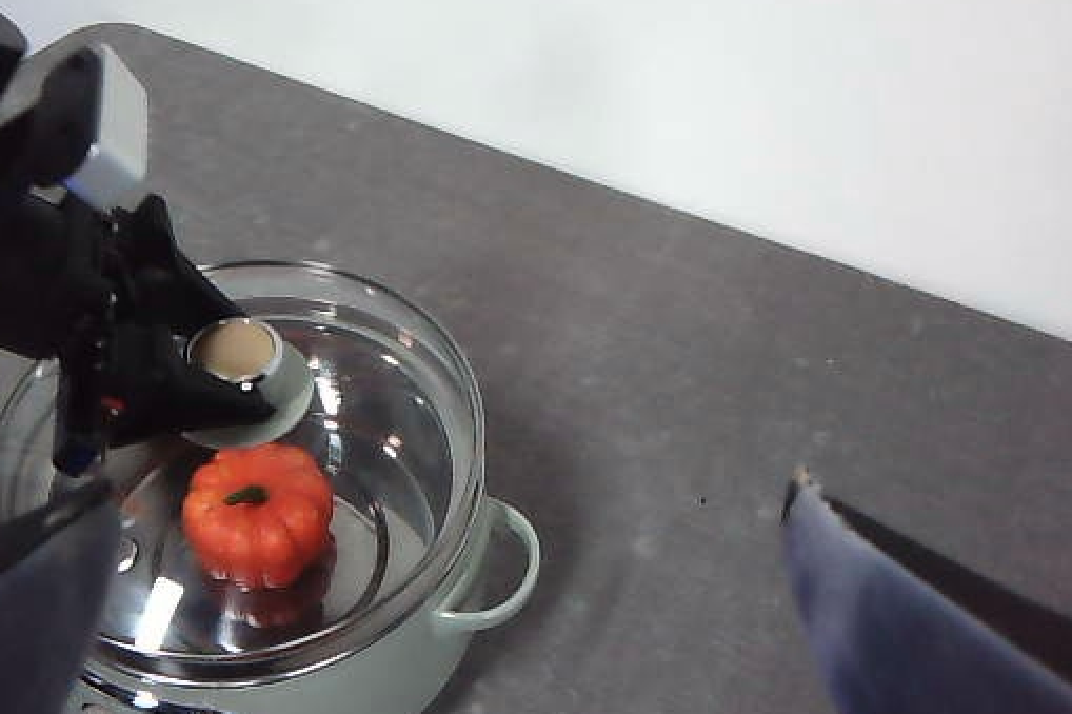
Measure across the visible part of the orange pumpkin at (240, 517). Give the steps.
True size ~ 7.6 cm
Edge pixels: (184, 517), (329, 517)
Size in the image = 329 - 184 = 145 px
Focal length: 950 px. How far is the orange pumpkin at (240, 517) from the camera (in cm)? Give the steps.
Depth = focal length * true size / size in the image = 950 * 7.6 / 145 = 49.8 cm
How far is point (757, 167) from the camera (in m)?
0.80
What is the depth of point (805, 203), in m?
0.80
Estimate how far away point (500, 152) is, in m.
0.91
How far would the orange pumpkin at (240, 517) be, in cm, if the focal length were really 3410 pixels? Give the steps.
Depth = focal length * true size / size in the image = 3410 * 7.6 / 145 = 178.7 cm
